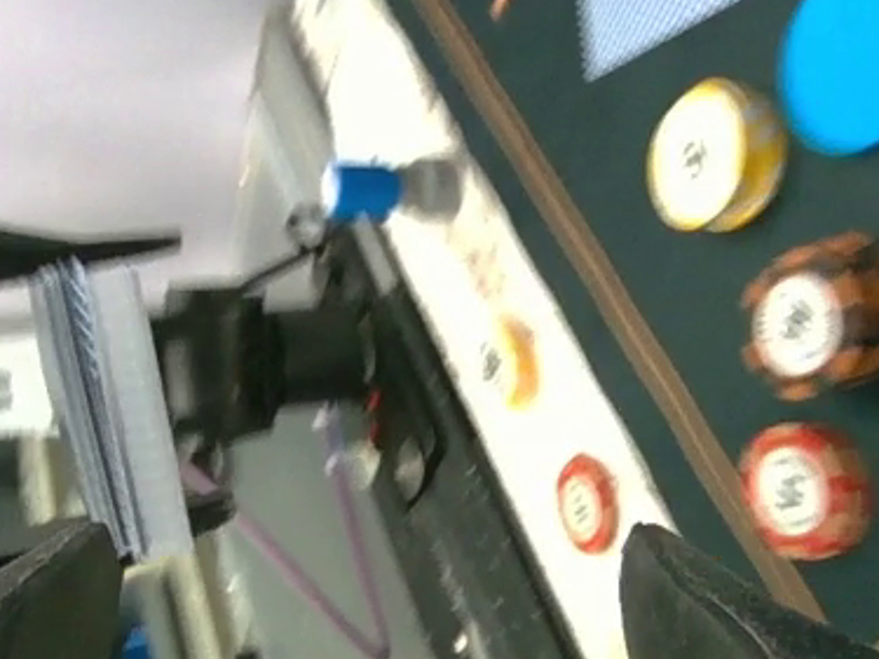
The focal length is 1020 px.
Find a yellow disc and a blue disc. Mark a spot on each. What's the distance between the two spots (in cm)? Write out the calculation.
Yellow disc: pixel (716, 153), depth: about 30.6 cm
Blue disc: pixel (868, 48), depth: about 26.4 cm
Gap in the image plane: about 3.2 cm
Depth gap = 30.6 - 26.4 = 4.2 cm
Distance = sqrt(gap in the image plane^2 + depth gap^2) = sqrt(3.2^2 + 4.2^2) = 5.3 cm
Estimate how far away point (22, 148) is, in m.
0.77
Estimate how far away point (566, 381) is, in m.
0.43
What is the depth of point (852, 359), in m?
0.26
